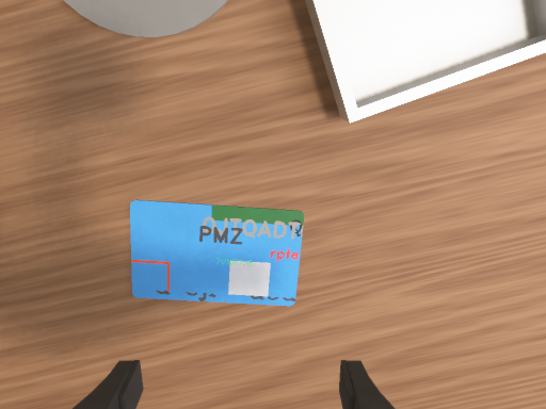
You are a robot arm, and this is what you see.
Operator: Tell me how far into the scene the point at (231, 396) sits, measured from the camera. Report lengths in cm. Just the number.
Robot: 24.0
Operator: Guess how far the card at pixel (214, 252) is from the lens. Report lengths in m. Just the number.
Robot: 0.212
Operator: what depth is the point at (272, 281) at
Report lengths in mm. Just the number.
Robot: 218
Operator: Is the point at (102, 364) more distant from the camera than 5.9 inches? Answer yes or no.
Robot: Yes.
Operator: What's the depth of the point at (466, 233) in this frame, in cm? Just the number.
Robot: 21.3
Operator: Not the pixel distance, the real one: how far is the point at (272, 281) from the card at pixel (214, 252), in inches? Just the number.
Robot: 1.3
